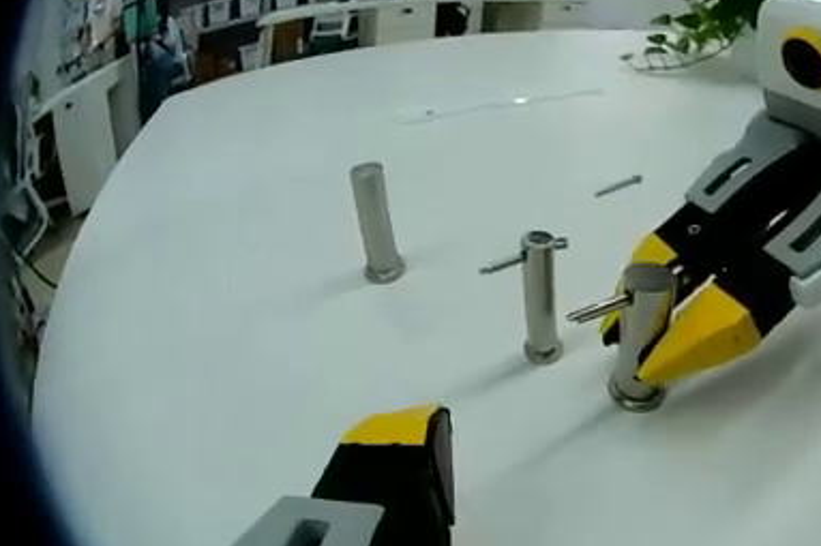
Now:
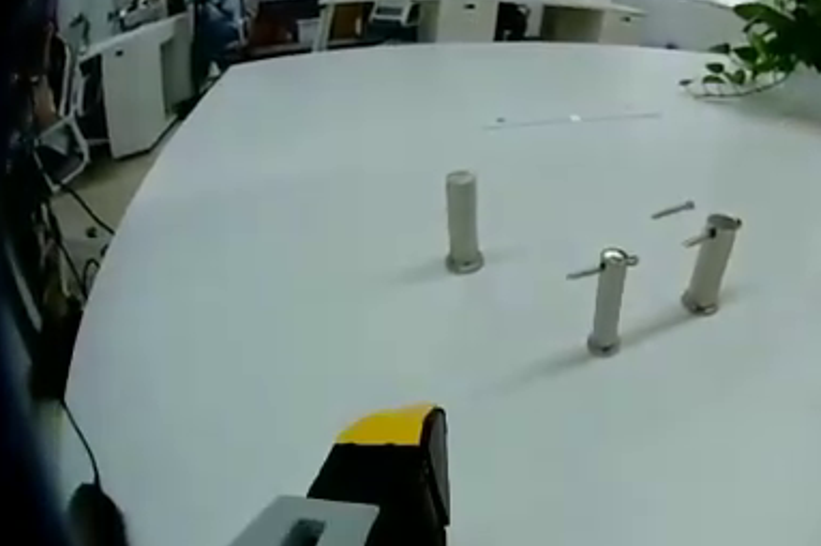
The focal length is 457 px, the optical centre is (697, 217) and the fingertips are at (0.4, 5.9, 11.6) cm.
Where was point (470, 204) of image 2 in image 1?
[380, 200]
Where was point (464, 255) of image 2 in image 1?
[382, 262]
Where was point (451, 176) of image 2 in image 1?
[357, 170]
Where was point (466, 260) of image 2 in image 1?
[385, 267]
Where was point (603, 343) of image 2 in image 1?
[542, 348]
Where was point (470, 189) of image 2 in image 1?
[377, 182]
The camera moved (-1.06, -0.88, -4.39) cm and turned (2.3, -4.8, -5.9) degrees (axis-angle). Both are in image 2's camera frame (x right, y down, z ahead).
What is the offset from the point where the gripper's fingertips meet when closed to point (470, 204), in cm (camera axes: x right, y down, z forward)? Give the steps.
Match in image 1: (380, 200)
Lens distortion: too large to triangulate
Depth ~ 25.5 cm
Right of the camera ~ -13.9 cm
Down from the camera ~ -0.8 cm
Offset = (right, down, depth) - fingertips = (-13.9, -0.8, 25.5) - (0.4, 5.9, 11.6) = (-14.3, -6.7, 13.9) cm
Between the fingers? no
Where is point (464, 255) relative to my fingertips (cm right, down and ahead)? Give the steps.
Match in image 1: (382, 262)
Lens distortion: too large to triangulate
Depth ~ 26.7 cm
Right of the camera ~ -15.1 cm
Down from the camera ~ 2.5 cm
Offset = (right, down, depth) - fingertips = (-15.1, 2.5, 26.7) - (0.4, 5.9, 11.6) = (-15.5, -3.4, 15.1) cm
Between the fingers? no
